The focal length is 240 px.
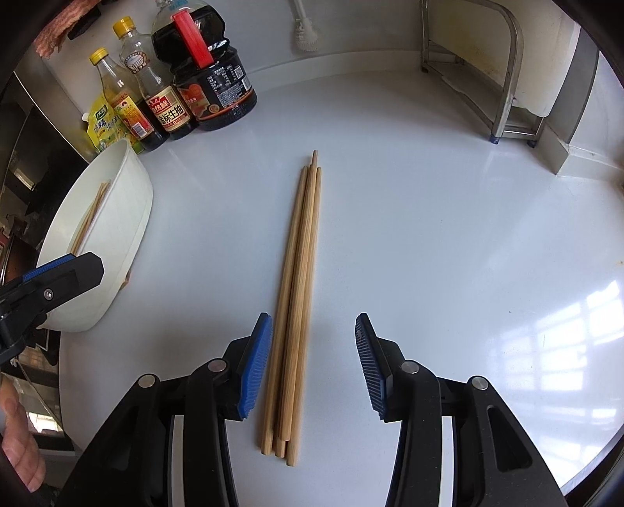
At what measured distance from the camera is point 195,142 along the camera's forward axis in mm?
292

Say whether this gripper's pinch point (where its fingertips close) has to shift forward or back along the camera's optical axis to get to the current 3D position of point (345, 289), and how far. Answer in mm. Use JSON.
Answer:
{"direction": "forward", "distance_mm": 29}

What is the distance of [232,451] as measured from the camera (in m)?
0.126

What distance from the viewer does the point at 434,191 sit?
17.4 centimetres

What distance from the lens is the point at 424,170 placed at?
18.4cm

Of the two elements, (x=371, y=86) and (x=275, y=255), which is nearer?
(x=275, y=255)

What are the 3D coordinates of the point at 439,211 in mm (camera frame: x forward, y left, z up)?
(166, -99, 42)

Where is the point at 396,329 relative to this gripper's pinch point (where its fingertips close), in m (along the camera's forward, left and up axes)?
(0.012, -0.051, -0.004)

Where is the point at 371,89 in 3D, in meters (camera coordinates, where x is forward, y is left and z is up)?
(0.258, -0.081, 0.243)

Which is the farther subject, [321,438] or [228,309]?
[228,309]

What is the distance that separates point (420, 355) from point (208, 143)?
34.2cm

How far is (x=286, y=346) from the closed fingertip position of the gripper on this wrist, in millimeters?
31

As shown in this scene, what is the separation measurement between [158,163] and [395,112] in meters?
0.351

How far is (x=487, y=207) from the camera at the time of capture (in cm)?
15.8

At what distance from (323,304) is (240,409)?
0.326ft

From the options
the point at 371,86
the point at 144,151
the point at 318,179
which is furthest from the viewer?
the point at 144,151

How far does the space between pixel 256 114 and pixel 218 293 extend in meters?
0.254

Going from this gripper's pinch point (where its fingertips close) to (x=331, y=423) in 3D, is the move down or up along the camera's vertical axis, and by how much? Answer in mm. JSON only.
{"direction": "down", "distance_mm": 61}

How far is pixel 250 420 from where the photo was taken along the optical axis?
0.440 feet

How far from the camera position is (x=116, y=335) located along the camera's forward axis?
0.609 feet

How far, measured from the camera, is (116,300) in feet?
0.670

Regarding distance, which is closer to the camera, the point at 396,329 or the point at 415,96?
the point at 396,329

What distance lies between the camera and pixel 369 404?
12.6cm

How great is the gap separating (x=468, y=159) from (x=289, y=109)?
8.93 inches

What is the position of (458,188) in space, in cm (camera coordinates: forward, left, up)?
(17.1, -12.4, 6.7)

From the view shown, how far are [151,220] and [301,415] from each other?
26.5 centimetres

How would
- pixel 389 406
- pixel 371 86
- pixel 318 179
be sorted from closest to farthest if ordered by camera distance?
pixel 389 406
pixel 318 179
pixel 371 86
